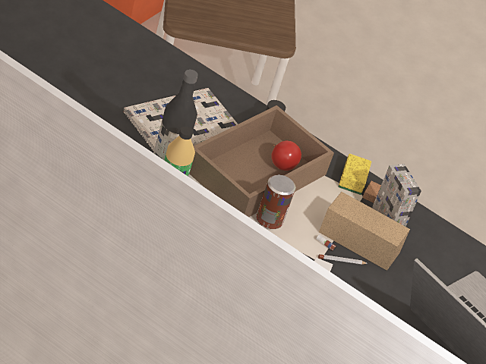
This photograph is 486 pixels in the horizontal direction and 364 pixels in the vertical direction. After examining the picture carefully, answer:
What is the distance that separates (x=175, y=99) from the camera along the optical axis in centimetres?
335.8

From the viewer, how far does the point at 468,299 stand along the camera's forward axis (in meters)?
3.420

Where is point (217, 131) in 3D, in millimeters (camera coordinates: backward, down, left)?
(-3644, -125, 63)

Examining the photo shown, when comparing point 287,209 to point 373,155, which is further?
point 373,155

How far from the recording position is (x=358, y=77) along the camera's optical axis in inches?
218.42

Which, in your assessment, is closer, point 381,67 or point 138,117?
point 138,117

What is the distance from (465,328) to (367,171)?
58.7 cm

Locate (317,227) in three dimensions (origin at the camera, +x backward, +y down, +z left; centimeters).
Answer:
(-349.3, 10.7, -17.6)

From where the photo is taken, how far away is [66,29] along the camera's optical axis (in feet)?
12.520

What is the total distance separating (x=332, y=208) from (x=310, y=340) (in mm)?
618

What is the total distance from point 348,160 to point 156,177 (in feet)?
2.791

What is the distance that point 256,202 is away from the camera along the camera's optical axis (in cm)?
343.9

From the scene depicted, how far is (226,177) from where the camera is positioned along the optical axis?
3.432 metres

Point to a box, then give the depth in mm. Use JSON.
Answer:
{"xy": [364, 230], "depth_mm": 3410}

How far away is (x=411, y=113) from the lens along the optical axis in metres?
5.464

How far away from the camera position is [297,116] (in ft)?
17.376

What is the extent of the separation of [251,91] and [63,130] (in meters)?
2.389

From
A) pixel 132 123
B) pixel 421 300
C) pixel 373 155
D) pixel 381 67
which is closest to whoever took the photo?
pixel 421 300
